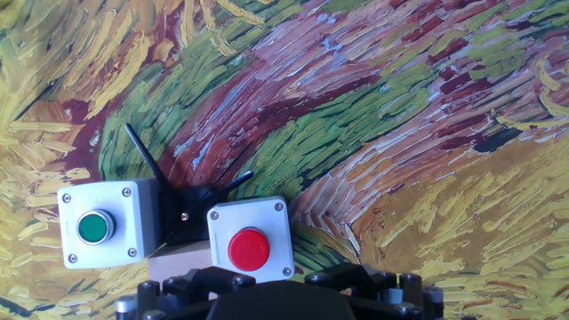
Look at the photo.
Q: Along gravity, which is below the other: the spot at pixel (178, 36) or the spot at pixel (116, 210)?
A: the spot at pixel (178, 36)
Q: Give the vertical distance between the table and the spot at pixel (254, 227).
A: 7 cm
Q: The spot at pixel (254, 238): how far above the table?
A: 9 cm
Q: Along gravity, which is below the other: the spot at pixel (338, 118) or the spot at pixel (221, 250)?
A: the spot at pixel (338, 118)
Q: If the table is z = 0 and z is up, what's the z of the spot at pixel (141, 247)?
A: 7 cm
